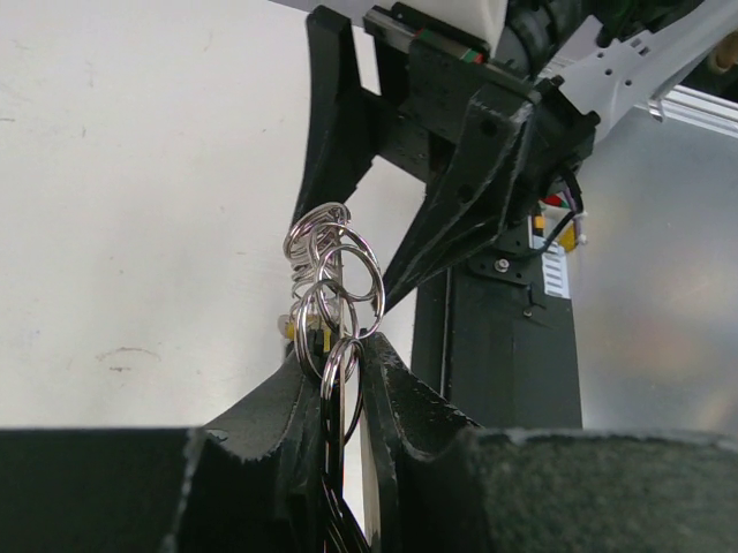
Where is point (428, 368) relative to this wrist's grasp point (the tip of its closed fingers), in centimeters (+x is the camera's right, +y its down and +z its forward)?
(5.8, 6.2, 30.1)

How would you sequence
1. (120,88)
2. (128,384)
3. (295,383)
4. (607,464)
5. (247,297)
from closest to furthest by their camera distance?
(607,464), (295,383), (128,384), (247,297), (120,88)

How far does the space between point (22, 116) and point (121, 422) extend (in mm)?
316

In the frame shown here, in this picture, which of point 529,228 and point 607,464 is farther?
point 529,228

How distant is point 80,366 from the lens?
14.59 inches

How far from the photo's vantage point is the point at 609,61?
1.409ft

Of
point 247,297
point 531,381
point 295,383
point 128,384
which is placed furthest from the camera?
point 531,381

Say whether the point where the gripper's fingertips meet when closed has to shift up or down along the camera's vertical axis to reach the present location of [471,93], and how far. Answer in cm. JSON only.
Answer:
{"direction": "up", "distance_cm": 9.9}

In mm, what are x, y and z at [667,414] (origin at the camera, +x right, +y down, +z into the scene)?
(288, 133, 486)

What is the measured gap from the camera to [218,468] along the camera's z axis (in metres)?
0.040

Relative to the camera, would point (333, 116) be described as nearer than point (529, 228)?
Yes

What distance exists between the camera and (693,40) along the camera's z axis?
0.411 meters

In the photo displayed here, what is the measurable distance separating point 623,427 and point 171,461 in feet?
1.695

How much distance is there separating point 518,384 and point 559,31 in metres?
0.303

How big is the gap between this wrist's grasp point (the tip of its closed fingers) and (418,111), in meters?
0.148

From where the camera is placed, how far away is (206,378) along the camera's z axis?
39.1 centimetres

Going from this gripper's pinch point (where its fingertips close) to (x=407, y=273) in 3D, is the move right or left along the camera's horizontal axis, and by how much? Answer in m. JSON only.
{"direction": "right", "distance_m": 0.025}

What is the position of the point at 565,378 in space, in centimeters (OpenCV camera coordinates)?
(18.5, 9.6, 47.5)

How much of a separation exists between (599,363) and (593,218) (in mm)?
187

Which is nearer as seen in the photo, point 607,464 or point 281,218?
point 607,464

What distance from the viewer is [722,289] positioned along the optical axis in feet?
1.932

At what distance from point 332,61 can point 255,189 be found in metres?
0.273

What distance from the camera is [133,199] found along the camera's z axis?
45.2cm

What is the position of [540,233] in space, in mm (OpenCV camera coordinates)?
(187, -47, 553)

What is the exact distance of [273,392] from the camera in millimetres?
94

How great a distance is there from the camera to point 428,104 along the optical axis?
9.54 inches

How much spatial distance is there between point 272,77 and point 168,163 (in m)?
0.173
